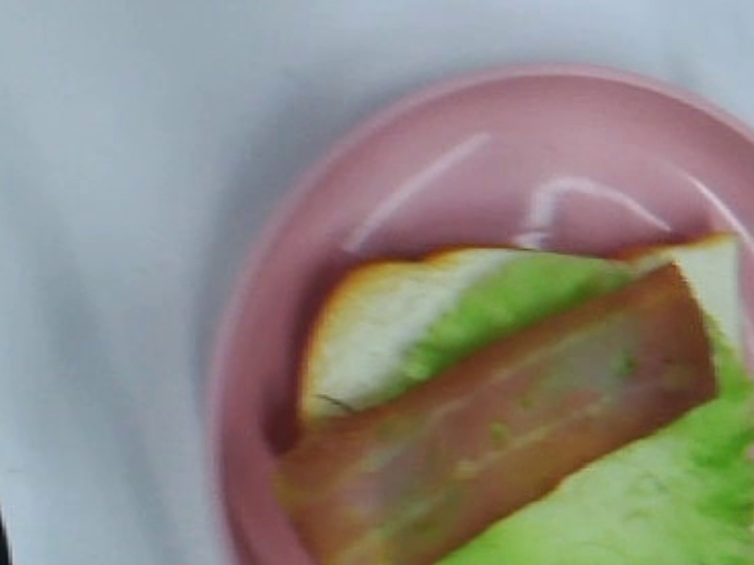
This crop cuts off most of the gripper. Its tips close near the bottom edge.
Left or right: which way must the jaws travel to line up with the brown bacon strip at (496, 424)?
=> right
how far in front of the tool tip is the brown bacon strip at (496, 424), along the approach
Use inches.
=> 5.1 inches
